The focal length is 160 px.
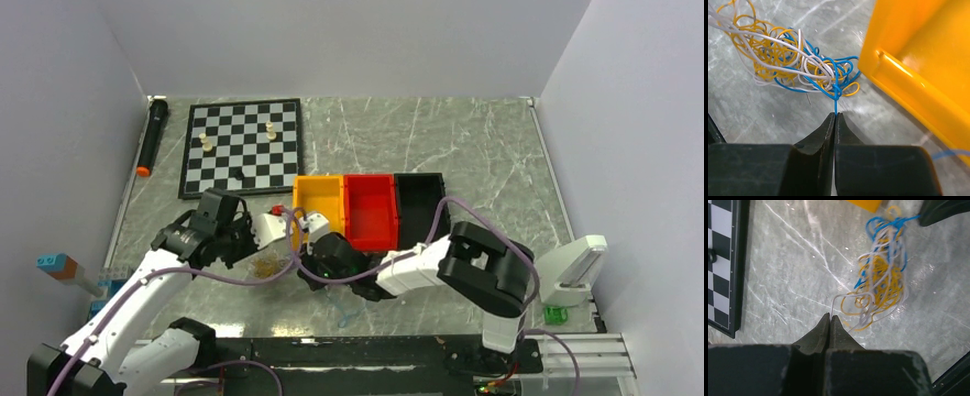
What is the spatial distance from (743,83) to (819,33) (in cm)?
12.0

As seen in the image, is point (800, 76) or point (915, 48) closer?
point (915, 48)

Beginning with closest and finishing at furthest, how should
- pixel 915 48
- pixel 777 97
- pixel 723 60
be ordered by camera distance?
pixel 915 48, pixel 777 97, pixel 723 60

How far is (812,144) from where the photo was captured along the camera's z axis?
78 mm

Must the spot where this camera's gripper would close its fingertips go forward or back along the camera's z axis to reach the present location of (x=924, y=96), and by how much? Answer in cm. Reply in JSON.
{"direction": "back", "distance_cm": 5.1}

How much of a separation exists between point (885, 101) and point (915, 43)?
56mm

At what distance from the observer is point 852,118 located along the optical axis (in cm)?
15.5

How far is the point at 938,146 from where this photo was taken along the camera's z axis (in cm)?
13.0

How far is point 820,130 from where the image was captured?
10.2 centimetres

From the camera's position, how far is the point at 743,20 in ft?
0.688

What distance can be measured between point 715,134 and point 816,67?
0.178 m

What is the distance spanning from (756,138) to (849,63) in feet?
0.469

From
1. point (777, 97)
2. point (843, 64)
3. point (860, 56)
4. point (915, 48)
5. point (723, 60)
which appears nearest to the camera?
point (860, 56)

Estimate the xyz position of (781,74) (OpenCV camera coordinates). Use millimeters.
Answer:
(-59, -22, 156)

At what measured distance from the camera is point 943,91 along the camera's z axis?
0.422 feet

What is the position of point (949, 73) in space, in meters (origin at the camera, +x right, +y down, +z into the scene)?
(0.087, -0.019, 0.128)

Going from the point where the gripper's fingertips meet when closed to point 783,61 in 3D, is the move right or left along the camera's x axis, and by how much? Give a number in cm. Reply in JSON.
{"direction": "left", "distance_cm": 5.2}

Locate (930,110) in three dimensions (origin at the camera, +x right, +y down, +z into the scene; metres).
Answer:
(0.055, 0.008, 0.099)

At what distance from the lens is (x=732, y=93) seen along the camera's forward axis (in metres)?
0.211

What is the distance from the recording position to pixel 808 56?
137 mm

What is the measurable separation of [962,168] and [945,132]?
0.051m

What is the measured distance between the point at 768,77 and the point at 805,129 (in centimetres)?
6.6

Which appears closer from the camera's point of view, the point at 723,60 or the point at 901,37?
the point at 901,37

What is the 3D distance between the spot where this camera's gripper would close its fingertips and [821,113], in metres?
0.023

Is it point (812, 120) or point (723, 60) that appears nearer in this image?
point (812, 120)

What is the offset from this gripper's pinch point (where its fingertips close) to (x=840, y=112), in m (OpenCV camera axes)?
(0.004, -0.004, 0.010)

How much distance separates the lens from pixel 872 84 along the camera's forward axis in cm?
15.0
